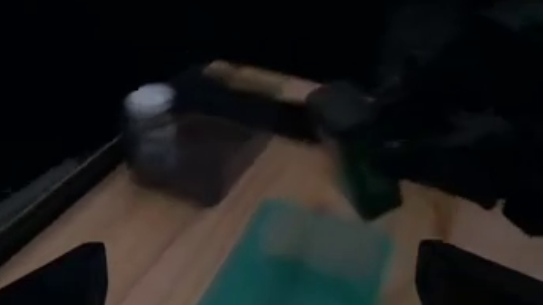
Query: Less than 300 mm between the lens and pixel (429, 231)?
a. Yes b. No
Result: b
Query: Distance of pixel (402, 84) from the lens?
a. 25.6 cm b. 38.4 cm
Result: b
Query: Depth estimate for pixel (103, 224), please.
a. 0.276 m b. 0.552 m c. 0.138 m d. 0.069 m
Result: b
